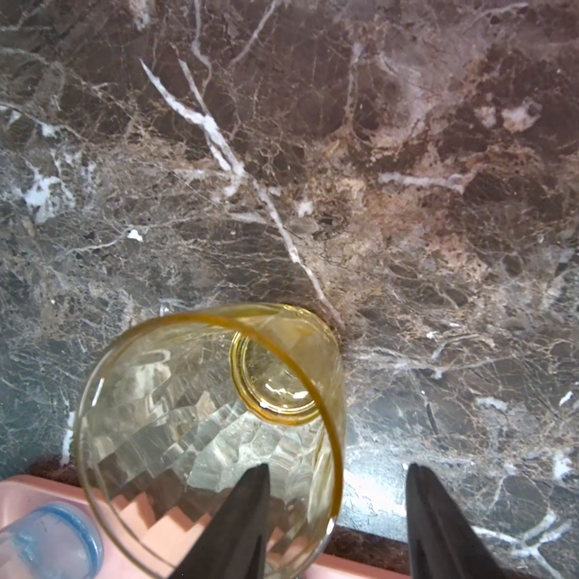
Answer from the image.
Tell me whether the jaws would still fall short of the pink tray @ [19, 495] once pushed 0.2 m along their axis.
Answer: Nope.
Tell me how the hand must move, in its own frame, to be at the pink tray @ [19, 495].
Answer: Left by 0.209 m, down by 0.119 m, forward by 0.079 m.
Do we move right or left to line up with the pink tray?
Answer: Left.
